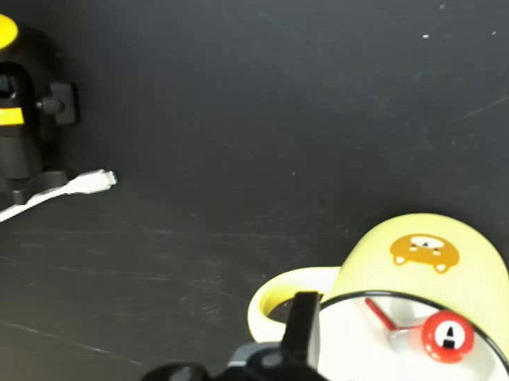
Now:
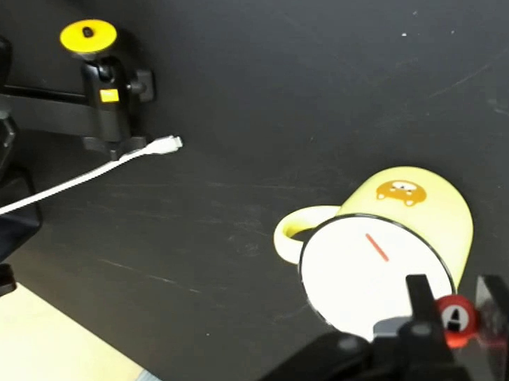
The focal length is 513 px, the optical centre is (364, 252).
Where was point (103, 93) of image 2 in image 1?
[0, 113]
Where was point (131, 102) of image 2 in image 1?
[43, 125]
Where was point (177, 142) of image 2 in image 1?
[109, 178]
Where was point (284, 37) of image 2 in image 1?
[257, 39]
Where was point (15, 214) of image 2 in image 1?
out of view
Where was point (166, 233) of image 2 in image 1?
[97, 292]
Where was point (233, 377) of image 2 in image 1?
out of view
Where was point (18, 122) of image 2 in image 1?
out of view
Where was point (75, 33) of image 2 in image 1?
out of view
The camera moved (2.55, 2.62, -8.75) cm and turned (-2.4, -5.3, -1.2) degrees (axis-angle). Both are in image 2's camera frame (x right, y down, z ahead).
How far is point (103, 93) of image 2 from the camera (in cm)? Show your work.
Match in image 1: (0, 113)
Lens distortion: small
Corrected for the turn = (0, 113) rotated by (2.4, 5.3, 1.2) degrees = (66, 92)
Shift in x = 66 − 103 = -37 px
Pixels from centre = 66 − 364 = -298 px
Depth = (focal length × move right − pixels from centre × move ahead) / shift = (513 × 2.55 − (-298) × (-8.75)) / (-37) = (1308.15 − 2607.5) / (-37) = -1299.35 / (-37) = 35.1 cm
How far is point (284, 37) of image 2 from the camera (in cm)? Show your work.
Match in image 1: (257, 39)
Lens distortion: small
Corrected for the turn = (257, 39) rotated by (2.4, 5.3, 1.2) degrees = (309, 15)
Shift in x = 309 − 284 = 25 px
Pixels from centre = 309 − 364 = -55 px
Depth = (focal length × move right − pixels from centre × move ahead) / shift = (513 × 2.55 − (-55) × (-8.75)) / 25 = (1308.15 − 481.25) / 25 = 826.9 / 25 = 33.1 cm
